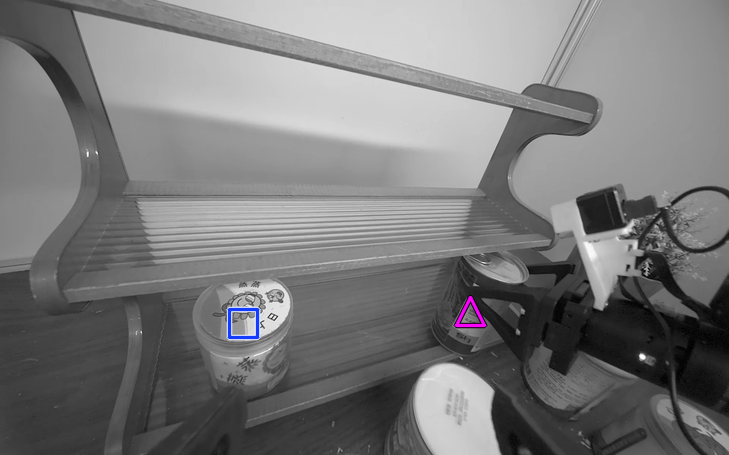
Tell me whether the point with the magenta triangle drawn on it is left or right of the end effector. right
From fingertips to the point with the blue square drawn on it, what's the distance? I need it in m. ~0.162 m
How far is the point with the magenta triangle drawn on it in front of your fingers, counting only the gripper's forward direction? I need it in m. ~0.172 m
